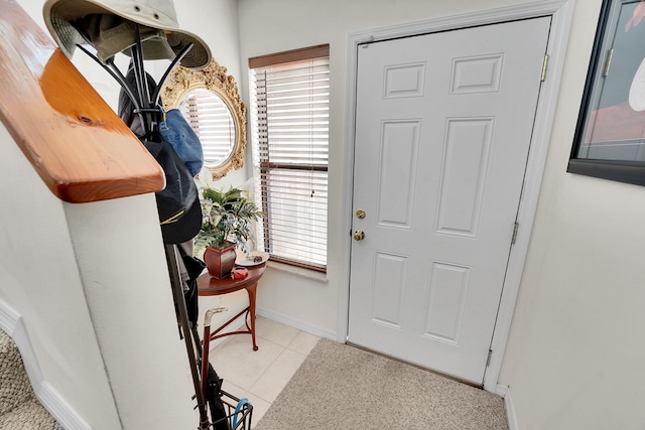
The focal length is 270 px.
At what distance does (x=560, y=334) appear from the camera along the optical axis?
3.41 ft

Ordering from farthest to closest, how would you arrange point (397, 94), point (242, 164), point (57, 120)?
point (242, 164)
point (397, 94)
point (57, 120)

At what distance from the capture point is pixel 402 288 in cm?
175

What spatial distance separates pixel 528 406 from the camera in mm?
1256

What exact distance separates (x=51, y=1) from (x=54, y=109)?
272 mm

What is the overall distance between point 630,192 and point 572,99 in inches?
24.8

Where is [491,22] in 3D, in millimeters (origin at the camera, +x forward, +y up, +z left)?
(1277, 917, -804)

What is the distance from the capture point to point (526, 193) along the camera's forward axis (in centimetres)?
138

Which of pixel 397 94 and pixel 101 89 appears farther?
pixel 397 94

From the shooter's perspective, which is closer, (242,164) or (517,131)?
(517,131)

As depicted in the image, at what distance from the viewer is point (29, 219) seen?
389 millimetres

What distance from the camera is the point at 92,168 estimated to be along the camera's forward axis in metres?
0.32

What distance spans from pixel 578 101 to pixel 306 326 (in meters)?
2.10

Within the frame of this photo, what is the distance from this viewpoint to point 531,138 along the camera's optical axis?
4.34ft

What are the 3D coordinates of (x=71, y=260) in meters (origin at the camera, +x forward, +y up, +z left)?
(0.35, -0.06, 0.32)

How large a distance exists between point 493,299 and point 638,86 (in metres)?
1.17

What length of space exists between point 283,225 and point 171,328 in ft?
5.38

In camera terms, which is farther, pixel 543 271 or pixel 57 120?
pixel 543 271

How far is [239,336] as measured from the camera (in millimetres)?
2146

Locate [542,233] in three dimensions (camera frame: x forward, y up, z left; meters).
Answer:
(1.32, -0.09, -1.08)

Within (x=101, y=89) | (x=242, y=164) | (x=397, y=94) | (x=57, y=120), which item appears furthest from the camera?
(x=242, y=164)

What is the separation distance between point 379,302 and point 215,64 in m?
1.91

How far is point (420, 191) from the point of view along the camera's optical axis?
158cm
